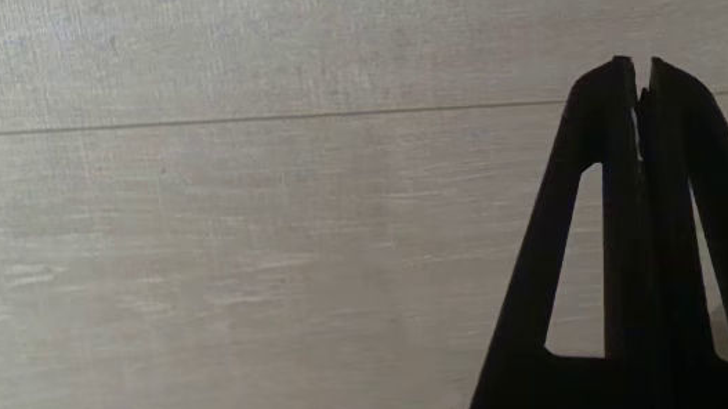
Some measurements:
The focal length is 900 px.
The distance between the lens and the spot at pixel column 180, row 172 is 21.0in.
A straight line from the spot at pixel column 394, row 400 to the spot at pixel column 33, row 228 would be 9.1in long.
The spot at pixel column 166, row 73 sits 20.2in from the camera.
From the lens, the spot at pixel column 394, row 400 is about 22.1in away.
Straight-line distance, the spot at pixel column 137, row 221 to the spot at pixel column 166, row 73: 3.6in.
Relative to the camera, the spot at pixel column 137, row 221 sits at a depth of 21.7in.
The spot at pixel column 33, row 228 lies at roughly 22.4in from the camera.
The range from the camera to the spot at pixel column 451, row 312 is 20.9in.
